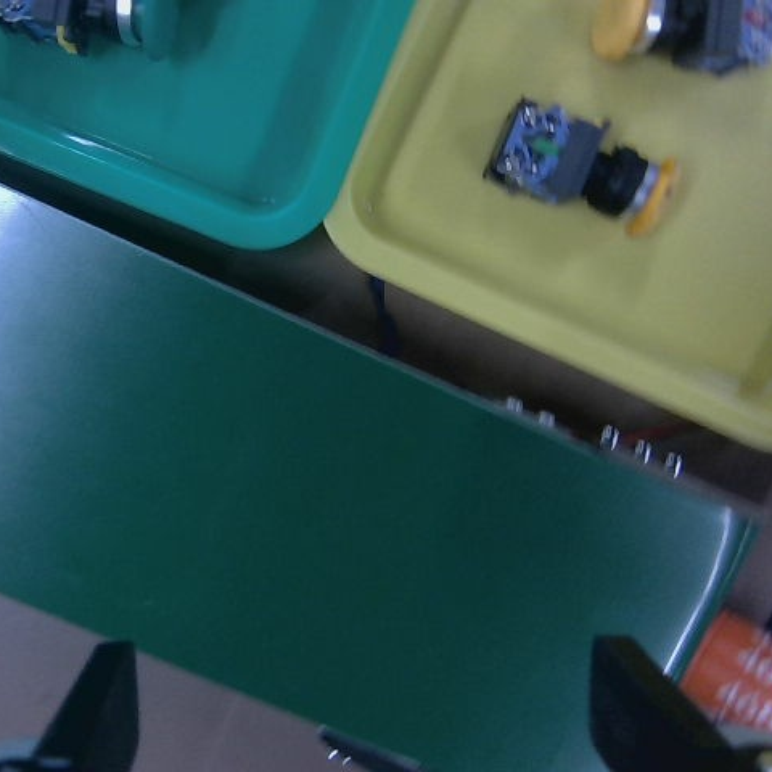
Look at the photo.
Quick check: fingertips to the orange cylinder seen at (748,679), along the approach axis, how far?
6in
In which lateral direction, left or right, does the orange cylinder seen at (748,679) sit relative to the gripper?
right
